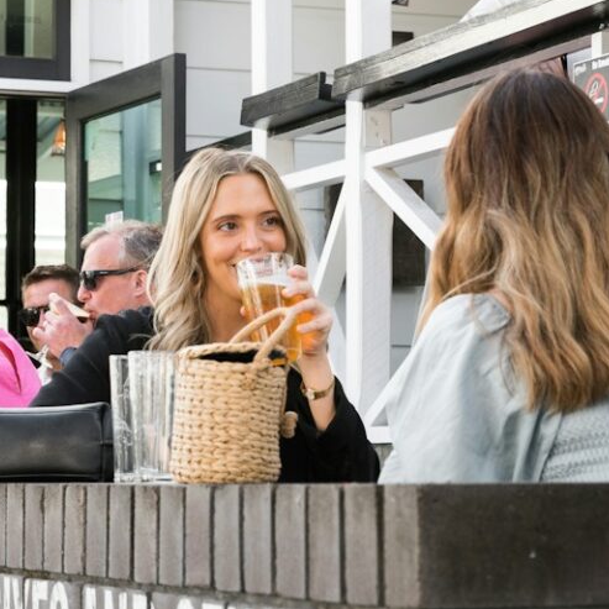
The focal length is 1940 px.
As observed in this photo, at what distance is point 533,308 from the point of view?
2122 mm

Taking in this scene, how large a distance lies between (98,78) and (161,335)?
496 centimetres

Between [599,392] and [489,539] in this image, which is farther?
[599,392]

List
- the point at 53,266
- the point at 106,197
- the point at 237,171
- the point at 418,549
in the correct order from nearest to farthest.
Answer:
the point at 418,549 → the point at 237,171 → the point at 53,266 → the point at 106,197

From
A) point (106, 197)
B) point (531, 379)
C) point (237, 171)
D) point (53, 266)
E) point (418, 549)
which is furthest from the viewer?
point (106, 197)

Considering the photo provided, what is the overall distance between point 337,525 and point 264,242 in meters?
1.48

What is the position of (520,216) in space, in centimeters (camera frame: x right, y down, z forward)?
(25, -10, 224)

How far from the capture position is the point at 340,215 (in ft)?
19.8

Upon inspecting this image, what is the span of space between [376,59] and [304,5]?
2.35m

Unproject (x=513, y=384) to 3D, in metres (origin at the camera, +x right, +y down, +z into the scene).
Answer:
(0.23, 0.09, 2.12)

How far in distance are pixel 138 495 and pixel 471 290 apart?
48 cm

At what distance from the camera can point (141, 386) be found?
8.23 ft

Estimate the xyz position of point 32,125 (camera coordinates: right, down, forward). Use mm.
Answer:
(-1148, -755, 8155)

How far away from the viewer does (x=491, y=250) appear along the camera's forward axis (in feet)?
7.39

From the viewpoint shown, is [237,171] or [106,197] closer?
[237,171]

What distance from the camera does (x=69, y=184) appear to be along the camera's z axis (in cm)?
793

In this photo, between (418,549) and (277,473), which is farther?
(277,473)

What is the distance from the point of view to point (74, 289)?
6.15 meters

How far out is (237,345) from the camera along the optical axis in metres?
2.29

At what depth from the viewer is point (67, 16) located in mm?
8055

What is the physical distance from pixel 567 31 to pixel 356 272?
4.38 ft

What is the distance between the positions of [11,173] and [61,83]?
18.1 inches

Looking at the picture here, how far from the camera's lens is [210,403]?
2257 millimetres
